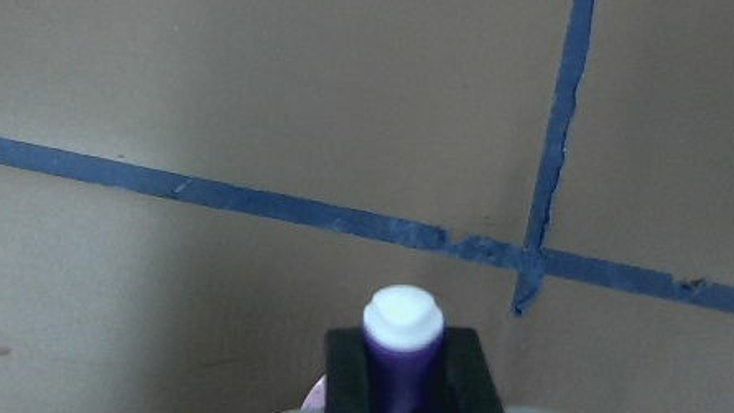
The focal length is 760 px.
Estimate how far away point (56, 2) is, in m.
0.295
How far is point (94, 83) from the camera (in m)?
0.293
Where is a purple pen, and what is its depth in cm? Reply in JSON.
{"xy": [400, 315], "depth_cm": 14.8}
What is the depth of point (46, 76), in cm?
29.3
